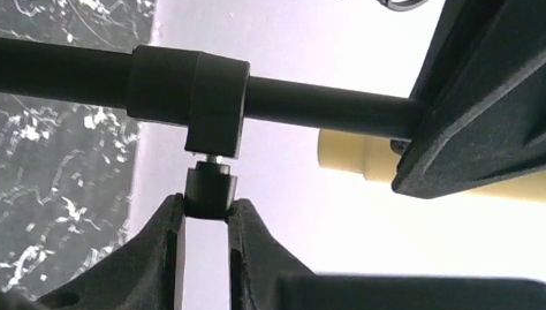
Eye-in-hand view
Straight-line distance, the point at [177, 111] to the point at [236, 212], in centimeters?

approx. 3.1 centimeters

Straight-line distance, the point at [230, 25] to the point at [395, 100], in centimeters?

approx. 53.6 centimeters

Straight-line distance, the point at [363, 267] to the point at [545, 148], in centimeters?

approx. 58.5 centimeters

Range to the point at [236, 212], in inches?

approx. 4.9 inches

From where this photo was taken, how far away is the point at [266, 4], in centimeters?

approx. 64.6 centimeters

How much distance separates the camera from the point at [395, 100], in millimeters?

approx. 140 millimeters

